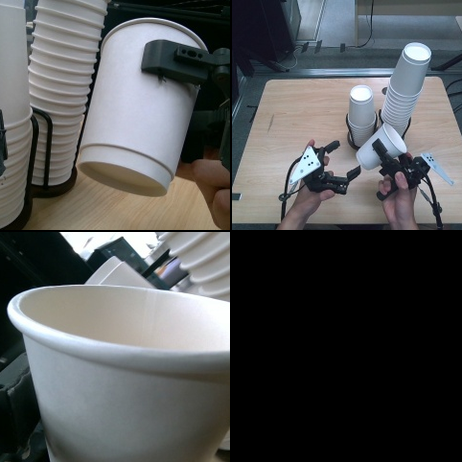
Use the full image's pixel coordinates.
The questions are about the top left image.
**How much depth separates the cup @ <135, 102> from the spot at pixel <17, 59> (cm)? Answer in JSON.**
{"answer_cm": 4.5}

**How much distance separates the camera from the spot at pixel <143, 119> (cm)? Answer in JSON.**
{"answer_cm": 13.0}

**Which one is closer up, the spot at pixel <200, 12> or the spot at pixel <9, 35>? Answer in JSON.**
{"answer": "spot at pixel <9, 35>"}

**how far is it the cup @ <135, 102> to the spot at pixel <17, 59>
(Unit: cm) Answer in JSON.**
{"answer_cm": 11.3}

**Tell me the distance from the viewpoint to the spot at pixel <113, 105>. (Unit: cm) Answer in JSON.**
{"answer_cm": 13.6}

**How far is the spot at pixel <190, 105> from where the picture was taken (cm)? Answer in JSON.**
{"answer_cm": 14.8}

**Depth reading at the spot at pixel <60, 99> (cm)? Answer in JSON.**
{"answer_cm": 25.9}

